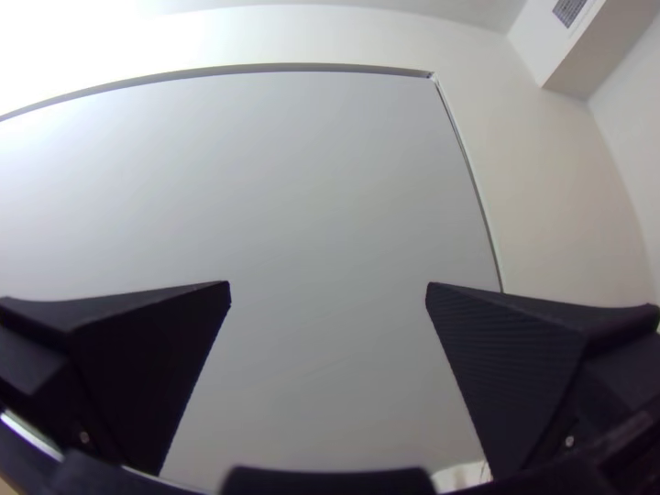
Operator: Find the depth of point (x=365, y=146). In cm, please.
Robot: 79.7 cm
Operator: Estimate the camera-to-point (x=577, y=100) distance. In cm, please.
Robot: 109.8 cm
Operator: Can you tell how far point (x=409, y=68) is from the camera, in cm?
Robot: 93.1 cm
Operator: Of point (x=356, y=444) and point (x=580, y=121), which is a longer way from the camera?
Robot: point (x=580, y=121)
